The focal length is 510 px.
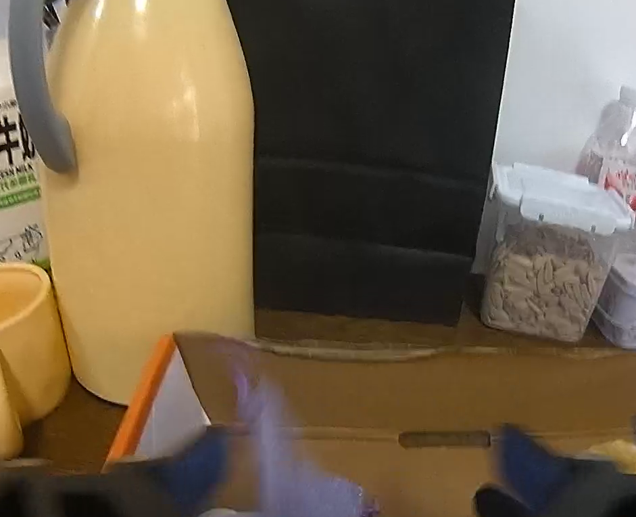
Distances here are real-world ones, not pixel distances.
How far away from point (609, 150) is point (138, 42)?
1.393 feet

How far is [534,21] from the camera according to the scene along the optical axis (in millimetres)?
421

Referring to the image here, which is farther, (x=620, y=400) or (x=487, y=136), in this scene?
(x=487, y=136)

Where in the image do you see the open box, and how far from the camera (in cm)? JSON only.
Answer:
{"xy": [436, 390], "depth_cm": 27.8}

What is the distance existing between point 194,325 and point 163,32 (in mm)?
171

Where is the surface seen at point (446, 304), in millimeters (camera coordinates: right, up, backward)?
(109, -38, -419)

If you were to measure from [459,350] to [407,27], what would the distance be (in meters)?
0.234

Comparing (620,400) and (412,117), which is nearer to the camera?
(620,400)

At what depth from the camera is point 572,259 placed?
372mm

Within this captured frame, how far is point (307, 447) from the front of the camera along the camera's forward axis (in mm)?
283

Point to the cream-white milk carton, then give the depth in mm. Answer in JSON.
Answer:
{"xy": [5, 153], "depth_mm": 336}

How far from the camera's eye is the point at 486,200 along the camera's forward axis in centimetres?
41.0

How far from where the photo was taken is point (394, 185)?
0.389 meters

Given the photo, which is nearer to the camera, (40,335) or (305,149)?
(40,335)

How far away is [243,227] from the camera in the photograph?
0.322m

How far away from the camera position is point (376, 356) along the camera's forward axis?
26.7cm

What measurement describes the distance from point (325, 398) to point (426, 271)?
0.170m

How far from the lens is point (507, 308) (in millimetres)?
406

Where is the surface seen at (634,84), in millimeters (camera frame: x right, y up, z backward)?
(322, 191, -430)
